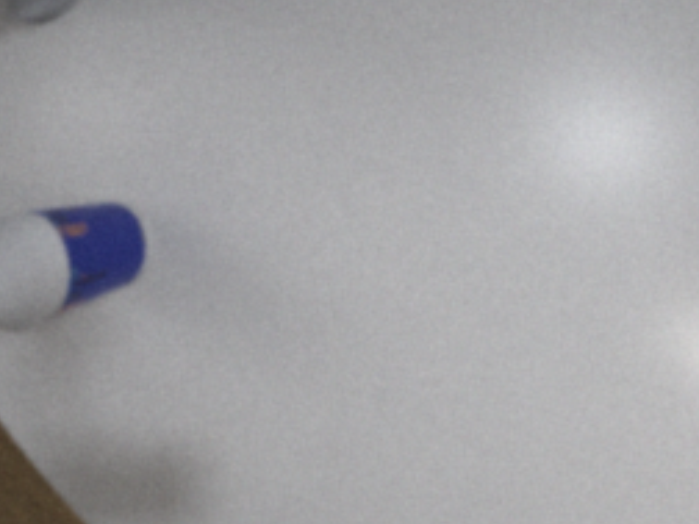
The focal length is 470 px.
Query: How distant is the bottle at (37, 267) from pixel (475, 54)? In centimetres, please. Digits only.
Result: 29.0
Query: How distant is pixel (456, 126) from pixel (403, 126)? In centimetres, please. Digits only.
Result: 3.5
Query: How distant is pixel (511, 81) from pixel (525, 12)? In centimetres, please. Digits only.
Result: 5.6
Query: How distant is pixel (87, 234) from pixel (556, 34)? In centimetres, please. Digits only.
Result: 32.6
Query: Determine whether pixel (556, 34) or the bottle at (37, 267) is closer to the camera.
Result: bottle at (37, 267)
